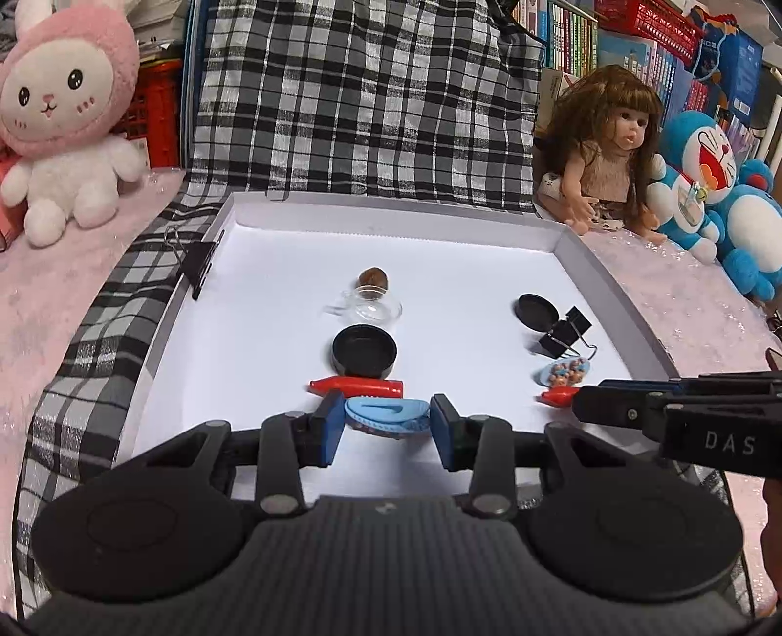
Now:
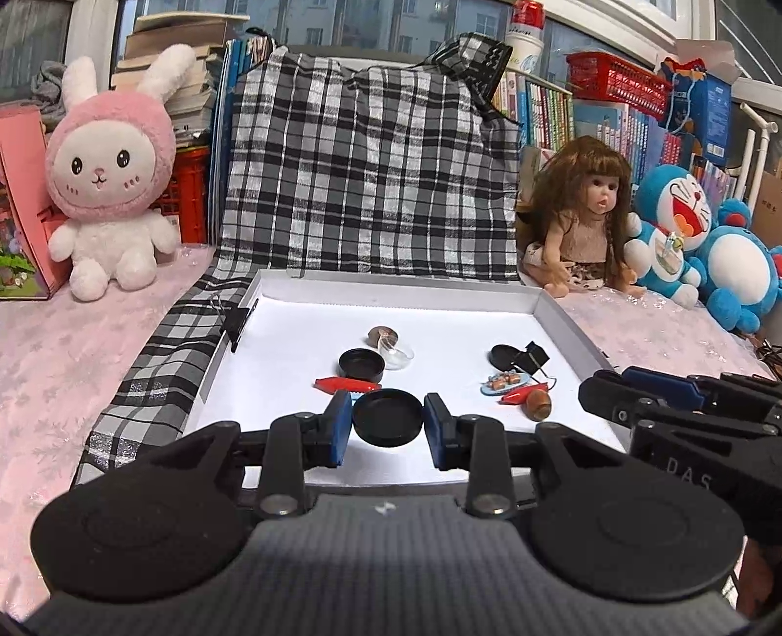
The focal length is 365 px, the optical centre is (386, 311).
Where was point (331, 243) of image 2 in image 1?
[320, 161]
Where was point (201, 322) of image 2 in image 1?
[162, 260]
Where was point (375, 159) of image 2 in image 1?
[375, 67]
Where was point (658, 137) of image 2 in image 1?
[684, 82]
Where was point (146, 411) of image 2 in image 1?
[92, 385]
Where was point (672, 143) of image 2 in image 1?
[698, 91]
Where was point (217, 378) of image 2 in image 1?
[173, 335]
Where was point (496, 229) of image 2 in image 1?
[512, 153]
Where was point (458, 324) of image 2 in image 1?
[471, 260]
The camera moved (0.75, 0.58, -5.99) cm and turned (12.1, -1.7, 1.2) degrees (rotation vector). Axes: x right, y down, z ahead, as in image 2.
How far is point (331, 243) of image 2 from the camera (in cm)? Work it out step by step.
Match in image 1: (320, 161)
Lens distortion: too large to triangulate
Depth ≈ 44.0 cm
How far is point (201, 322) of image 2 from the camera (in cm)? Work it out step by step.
Match in image 1: (162, 260)
Lens distortion: too large to triangulate
Depth ≈ 29.8 cm
